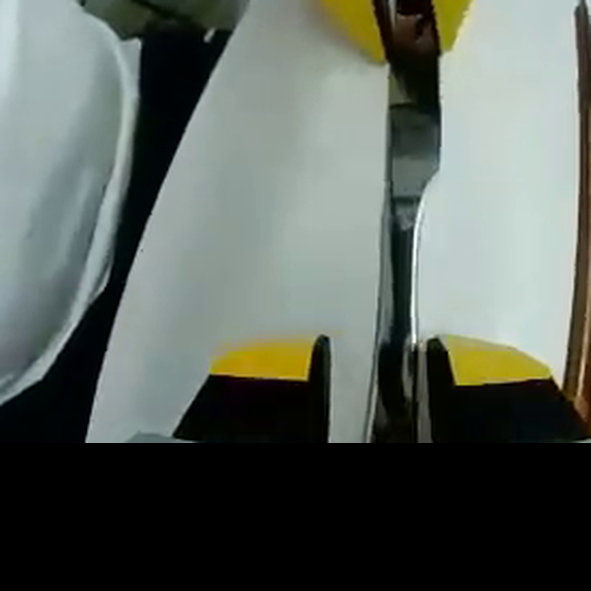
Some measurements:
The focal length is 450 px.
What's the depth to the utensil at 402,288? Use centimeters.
13.8 centimeters.
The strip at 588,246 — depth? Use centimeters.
13.0 centimeters.
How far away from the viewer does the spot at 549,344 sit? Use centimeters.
12.5 centimeters.
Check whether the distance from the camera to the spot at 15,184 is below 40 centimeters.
Yes.
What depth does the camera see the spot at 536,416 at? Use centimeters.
7.0 centimeters.
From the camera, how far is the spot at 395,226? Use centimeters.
14.5 centimeters.
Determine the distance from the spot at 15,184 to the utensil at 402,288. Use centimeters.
20.5 centimeters.
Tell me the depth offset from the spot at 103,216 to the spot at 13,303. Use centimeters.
-5.3 centimeters.
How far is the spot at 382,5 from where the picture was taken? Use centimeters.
15.1 centimeters.
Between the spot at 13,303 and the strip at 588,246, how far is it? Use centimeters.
28.7 centimeters.
